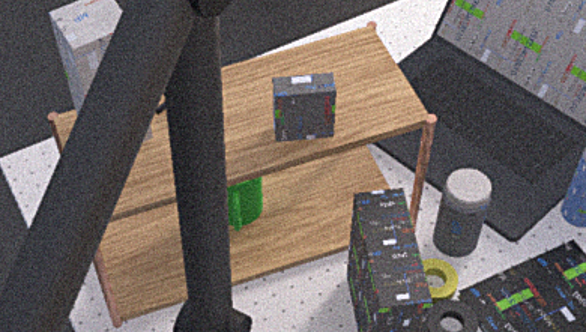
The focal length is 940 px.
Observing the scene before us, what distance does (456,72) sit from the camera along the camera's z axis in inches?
60.78

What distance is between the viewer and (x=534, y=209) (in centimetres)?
137.5

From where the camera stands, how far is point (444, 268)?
130.3 centimetres

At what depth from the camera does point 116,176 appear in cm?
64.3

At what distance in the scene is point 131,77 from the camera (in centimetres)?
64.7

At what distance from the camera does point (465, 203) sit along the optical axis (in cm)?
123.6

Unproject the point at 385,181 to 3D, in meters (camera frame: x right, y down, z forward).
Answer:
(0.136, 0.023, 1.406)

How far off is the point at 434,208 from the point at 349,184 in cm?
12.9

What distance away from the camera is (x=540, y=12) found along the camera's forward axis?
1473 mm

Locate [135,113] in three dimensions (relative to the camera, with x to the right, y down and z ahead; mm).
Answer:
(-109, -37, 649)

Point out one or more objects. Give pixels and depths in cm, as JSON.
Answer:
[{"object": "jar", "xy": [462, 212], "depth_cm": 124.8}]

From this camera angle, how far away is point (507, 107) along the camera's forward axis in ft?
4.915
